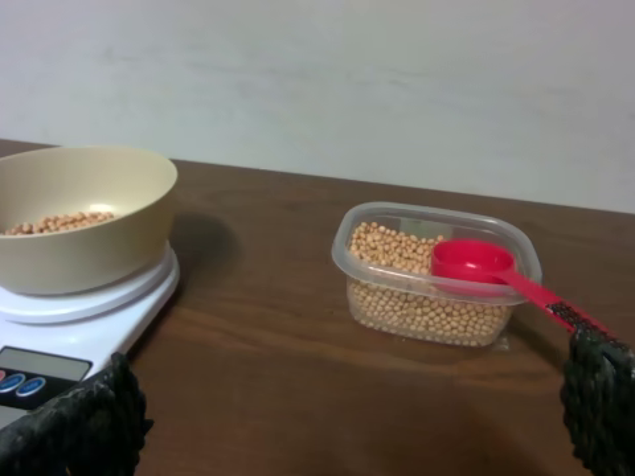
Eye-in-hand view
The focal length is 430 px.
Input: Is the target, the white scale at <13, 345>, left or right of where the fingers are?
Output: Left
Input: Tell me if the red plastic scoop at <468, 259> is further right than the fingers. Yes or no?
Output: Yes
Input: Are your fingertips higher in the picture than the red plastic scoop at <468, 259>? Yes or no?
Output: No
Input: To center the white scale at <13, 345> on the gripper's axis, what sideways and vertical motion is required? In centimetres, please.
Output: Left: 22.5 cm, down: 11.9 cm
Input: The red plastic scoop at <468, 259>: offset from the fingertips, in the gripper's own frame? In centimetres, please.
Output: Right: 10.2 cm, down: 9.0 cm, forward: 23.5 cm
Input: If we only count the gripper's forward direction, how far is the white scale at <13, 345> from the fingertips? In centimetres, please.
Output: 16.1 cm
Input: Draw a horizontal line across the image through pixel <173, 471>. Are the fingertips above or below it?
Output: Above
